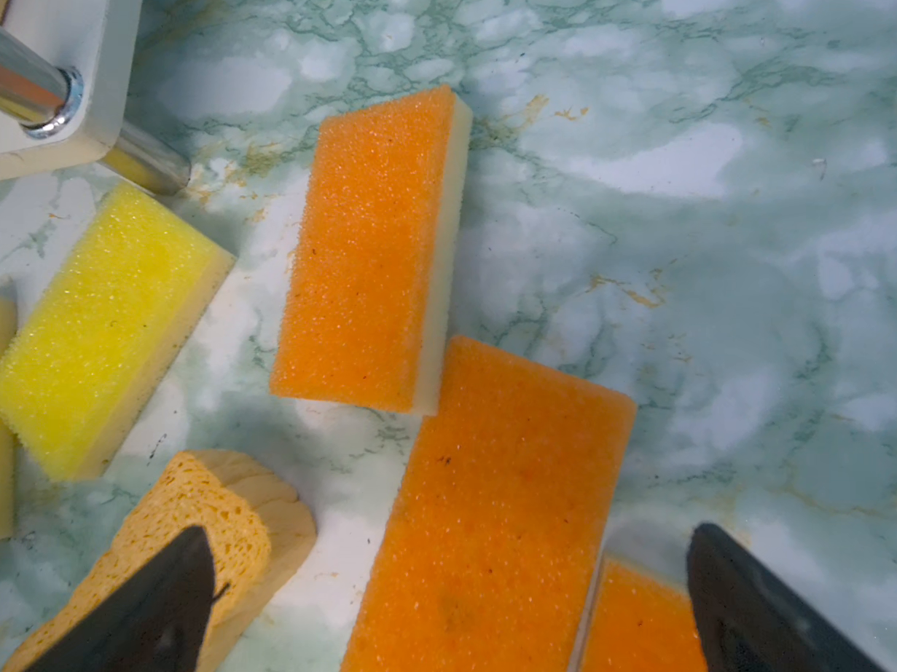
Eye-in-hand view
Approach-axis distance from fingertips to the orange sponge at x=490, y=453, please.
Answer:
2.4 in
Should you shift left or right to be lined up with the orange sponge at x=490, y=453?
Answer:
right
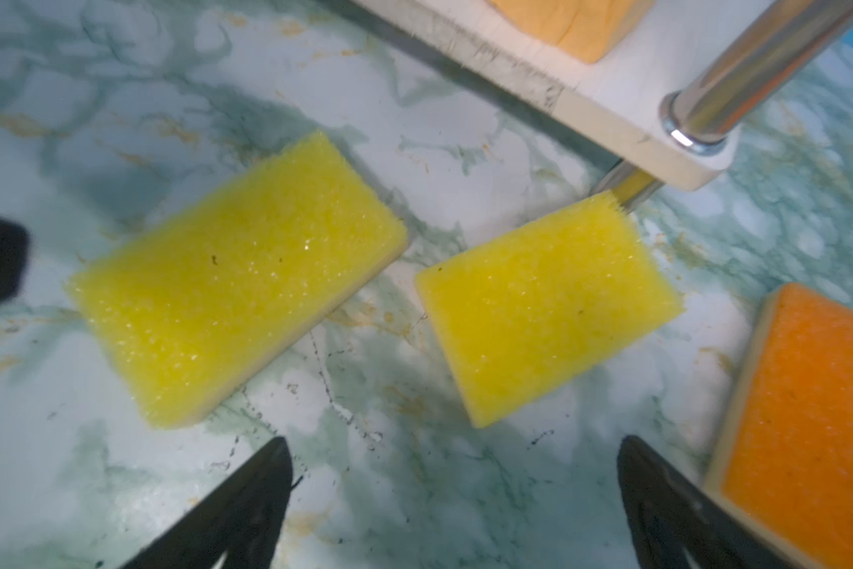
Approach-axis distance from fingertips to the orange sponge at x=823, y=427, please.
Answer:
1.5 in
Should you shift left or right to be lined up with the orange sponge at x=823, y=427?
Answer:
right
